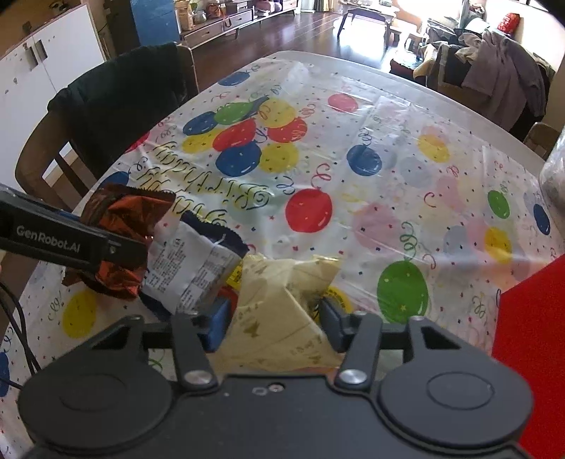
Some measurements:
Q1. Give a pixel on a pale yellow snack bag, and its distance along the optical axis in mm.
A1. (282, 318), 111 mm

Q2. What's the spatial distance between the point at (319, 20) and the point at (457, 285) (mm)? Number only.
A2. 4318

Q3. Which of the point at (165, 294) and the point at (69, 111) is at the front, depth-wise?
A3. point at (165, 294)

